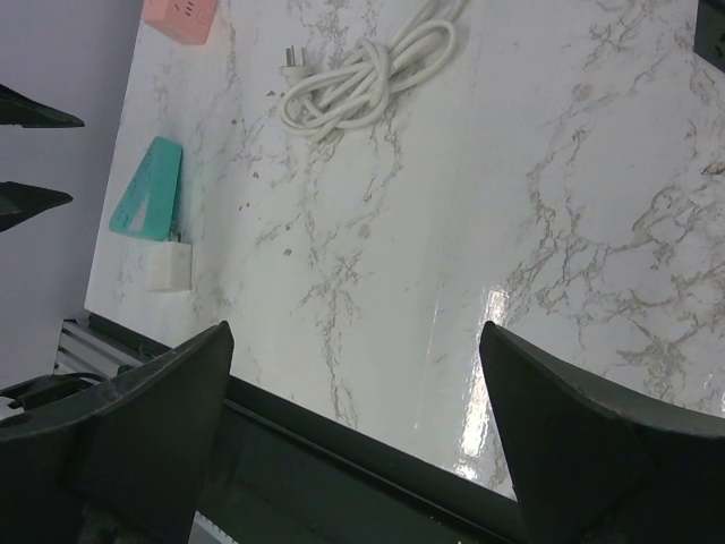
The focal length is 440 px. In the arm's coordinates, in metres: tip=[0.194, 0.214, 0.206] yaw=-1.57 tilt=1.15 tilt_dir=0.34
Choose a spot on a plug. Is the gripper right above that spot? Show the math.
Plug: pixel (296, 73)
Going straight down, the gripper lands at: (524, 342)
Error right in the image ≈ -0.190 m
Error up in the image ≈ 0.261 m
Image right, in the arm's axes = (cos(yaw), sin(yaw)) = (cos(-1.57), sin(-1.57)) = (0.001, -1.000)
Image up, in the arm's axes = (-sin(yaw), cos(yaw)) = (1.000, 0.001)
Move = error right × image right + error up × image up = -0.190 × (0.001, -1.000) + 0.261 × (1.000, 0.001) = (0.261, 0.190) m
New position = tip + move = (0.194, 0.214) + (0.261, 0.190) = (0.455, 0.404) m
Distance to move = √(0.261² + 0.190²) = 0.323 m
Lined up (within 0.02 m)? 0.323 ≥ 0.02, so no
